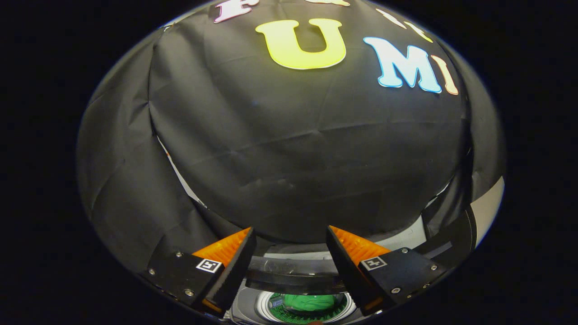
<question>What's the as-the-crow-flies distance from point [200, 224] to point [318, 219]? (in millimeters) Format: JSON</question>
<answer>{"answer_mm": 595}</answer>
<question>Give me the range from the camera to point [311, 136]. (in millimeters) Format: JSON</question>
<answer>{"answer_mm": 532}</answer>
<question>distance from camera to point [200, 224]? (in millimeters) Format: JSON</question>
<answer>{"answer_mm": 506}</answer>
<question>Compare the depth of point [318, 219] and point [190, 248]. Which is farther? Format: JSON</question>
<answer>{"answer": "point [318, 219]"}</answer>
<question>Work out how far point [206, 233] is from the camera's viewpoint. (in millimeters) Format: JSON</question>
<answer>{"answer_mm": 522}</answer>
<question>Point [311, 136] and point [309, 198]: distance? (in millimeters) Format: JSON</question>
<answer>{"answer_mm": 328}</answer>
